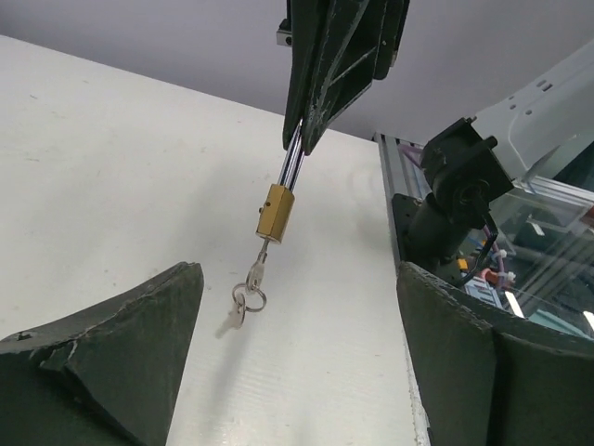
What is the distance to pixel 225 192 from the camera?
16.97 inches

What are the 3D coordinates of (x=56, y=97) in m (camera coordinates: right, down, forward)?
(-0.333, -0.178, 0.496)

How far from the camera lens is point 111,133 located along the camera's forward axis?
1.521 ft

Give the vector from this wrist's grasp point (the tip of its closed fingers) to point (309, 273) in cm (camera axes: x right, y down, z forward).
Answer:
(1.2, 2.9, 21.9)

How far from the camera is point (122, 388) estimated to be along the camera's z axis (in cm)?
8.6

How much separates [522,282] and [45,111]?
25.52 inches

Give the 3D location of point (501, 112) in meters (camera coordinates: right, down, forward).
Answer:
(0.195, -0.109, 0.345)

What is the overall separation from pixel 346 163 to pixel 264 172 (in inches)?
5.66

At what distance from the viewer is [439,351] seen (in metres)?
0.103

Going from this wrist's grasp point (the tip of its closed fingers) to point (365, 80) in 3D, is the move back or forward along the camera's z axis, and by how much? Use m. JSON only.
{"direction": "forward", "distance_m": 0.076}

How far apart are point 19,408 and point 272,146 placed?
50.5 cm

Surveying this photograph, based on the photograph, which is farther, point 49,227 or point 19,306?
point 49,227

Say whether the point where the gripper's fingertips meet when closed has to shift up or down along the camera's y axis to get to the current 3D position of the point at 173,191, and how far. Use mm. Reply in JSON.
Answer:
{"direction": "up", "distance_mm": 57}

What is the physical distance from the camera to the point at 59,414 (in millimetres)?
66

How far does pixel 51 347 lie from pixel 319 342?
0.876 feet

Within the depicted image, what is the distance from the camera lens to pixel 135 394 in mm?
93

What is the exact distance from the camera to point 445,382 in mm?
99

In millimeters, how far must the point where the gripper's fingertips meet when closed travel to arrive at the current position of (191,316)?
45

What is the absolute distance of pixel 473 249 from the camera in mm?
464

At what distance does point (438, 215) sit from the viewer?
0.394m

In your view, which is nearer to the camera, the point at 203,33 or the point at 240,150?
the point at 240,150

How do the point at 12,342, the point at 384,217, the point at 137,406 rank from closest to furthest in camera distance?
the point at 12,342
the point at 137,406
the point at 384,217

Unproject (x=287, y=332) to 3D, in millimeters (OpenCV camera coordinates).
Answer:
(-9, 90, 310)

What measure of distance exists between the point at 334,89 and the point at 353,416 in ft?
0.752

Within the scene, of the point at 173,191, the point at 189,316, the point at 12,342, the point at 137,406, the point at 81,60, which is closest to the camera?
the point at 12,342

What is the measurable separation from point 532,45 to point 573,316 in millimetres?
418

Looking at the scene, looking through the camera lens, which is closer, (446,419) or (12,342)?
(12,342)
